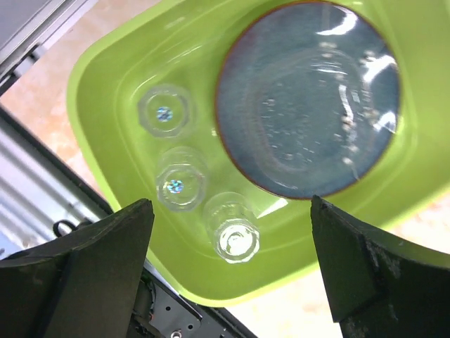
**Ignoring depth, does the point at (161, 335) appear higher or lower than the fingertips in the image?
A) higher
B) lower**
B)

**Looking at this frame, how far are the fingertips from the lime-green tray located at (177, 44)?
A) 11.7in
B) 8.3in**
B)

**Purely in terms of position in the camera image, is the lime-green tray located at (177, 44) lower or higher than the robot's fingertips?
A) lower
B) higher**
B)

